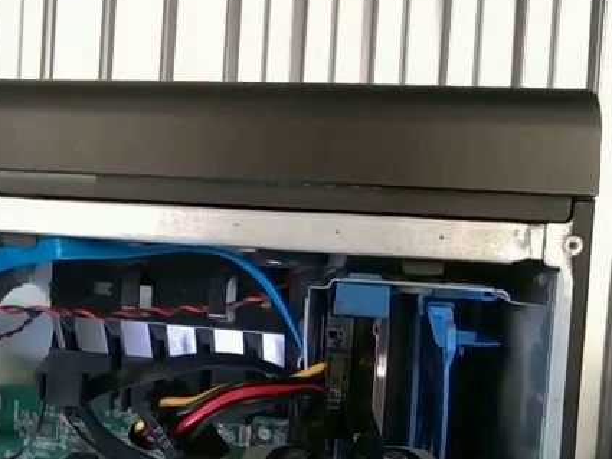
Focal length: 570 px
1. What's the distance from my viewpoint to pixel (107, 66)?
That's 355 millimeters.
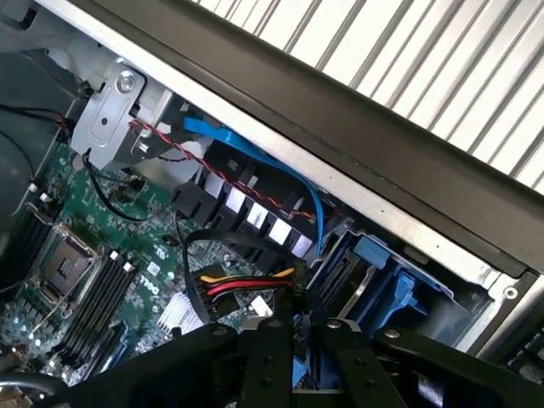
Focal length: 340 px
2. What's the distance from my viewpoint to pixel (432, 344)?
That's 97 millimeters.
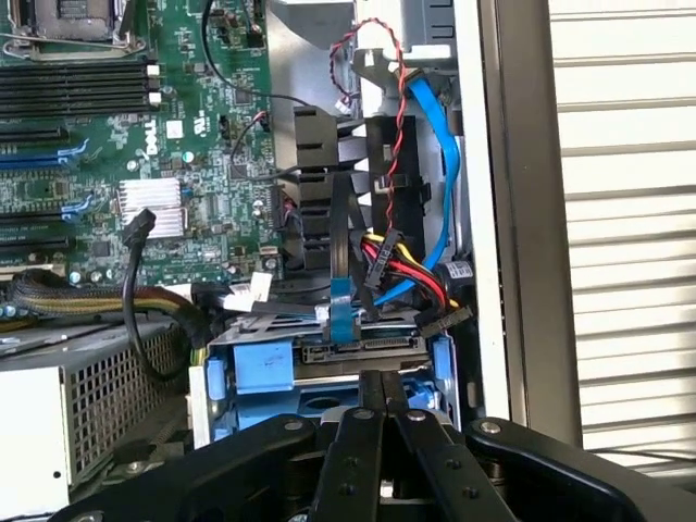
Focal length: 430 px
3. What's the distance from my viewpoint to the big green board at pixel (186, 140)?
That's 332 millimeters.
